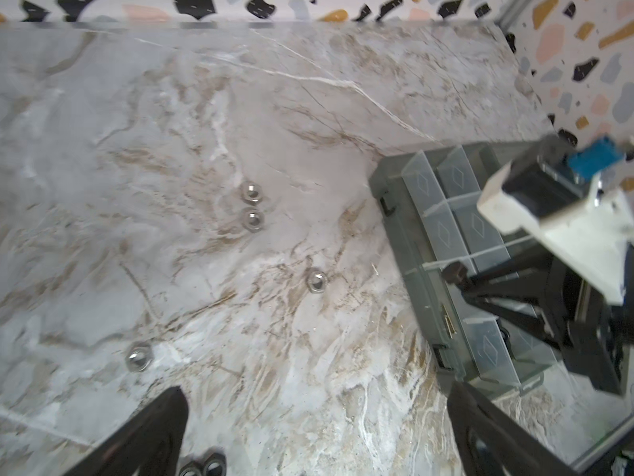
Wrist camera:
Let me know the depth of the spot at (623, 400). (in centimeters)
38.5
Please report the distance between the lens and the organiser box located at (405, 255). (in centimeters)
34.2
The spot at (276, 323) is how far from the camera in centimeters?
30.7
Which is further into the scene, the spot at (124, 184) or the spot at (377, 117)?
spot at (377, 117)
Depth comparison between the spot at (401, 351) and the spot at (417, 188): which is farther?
spot at (417, 188)
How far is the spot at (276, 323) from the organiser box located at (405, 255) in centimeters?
17.9
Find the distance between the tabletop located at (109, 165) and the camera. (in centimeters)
32.0
